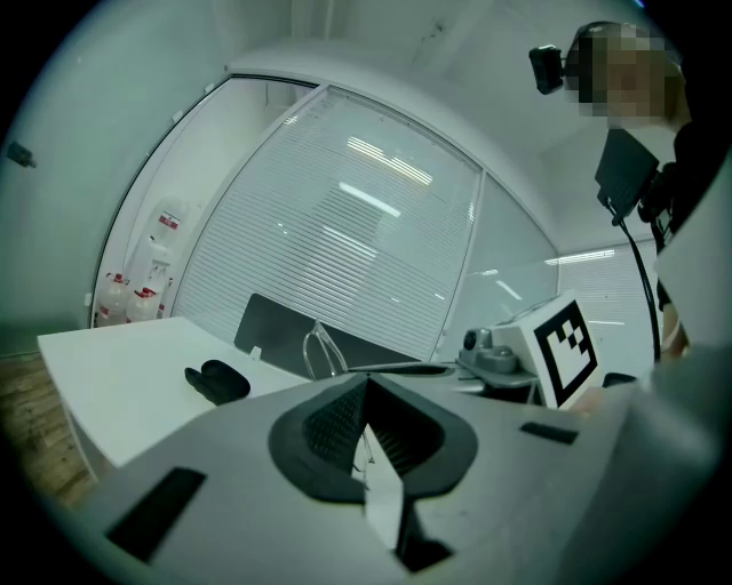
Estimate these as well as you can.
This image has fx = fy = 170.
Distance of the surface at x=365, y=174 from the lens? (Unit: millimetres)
It's roughly 723 mm from the lens.
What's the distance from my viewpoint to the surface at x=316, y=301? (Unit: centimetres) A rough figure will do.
Close to 65 cm.
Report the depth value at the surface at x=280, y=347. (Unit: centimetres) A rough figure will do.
It's 58 cm away.
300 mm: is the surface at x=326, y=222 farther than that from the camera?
yes
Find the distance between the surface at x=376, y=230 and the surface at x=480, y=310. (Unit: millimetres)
About 698 mm apart.
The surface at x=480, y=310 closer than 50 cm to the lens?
no
